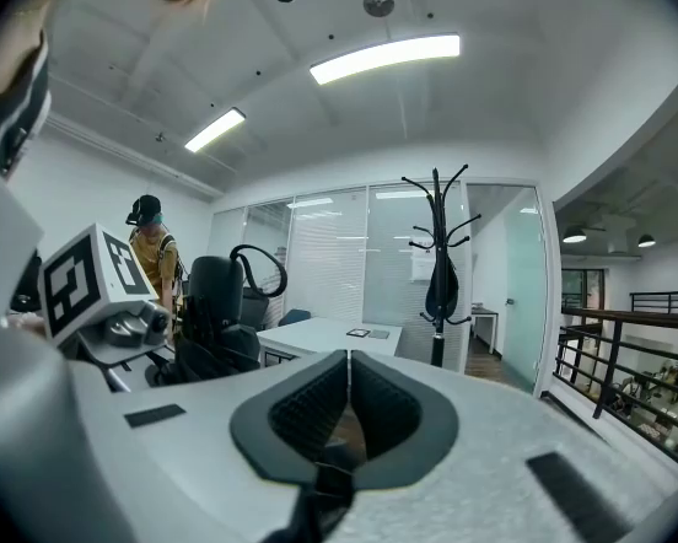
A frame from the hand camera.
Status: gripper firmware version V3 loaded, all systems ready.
> I want to know how far point (388, 150) is from the camera. In feet, please. Just the number.
6.8
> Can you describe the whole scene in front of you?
I see a bright white office-like room with glass partitions, ceiling lights and a white table. A black coat rack stands near the glass, and a person in a cap and a yellowish-tan top is on the left near a block with black-and-white markers. On the right, a railing overlooks another area.
> Depth-wise, which is further back, the point at (442, 288) or point (361, 235)?
point (361, 235)
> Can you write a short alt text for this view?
Wide-angle view past a dark gripper into a white room with glass walls, a coat rack and a person on the left.
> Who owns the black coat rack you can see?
I can't tell from the photo.
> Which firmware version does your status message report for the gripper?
Version V3
